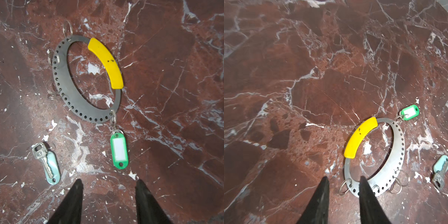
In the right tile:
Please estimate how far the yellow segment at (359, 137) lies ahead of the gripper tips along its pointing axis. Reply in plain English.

Approximately 4.0 inches.

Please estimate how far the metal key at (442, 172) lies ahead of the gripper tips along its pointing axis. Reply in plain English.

Approximately 3.8 inches.

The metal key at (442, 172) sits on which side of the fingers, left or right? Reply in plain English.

Confirmed: right.

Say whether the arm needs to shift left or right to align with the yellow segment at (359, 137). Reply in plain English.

Pretty sure it's right.

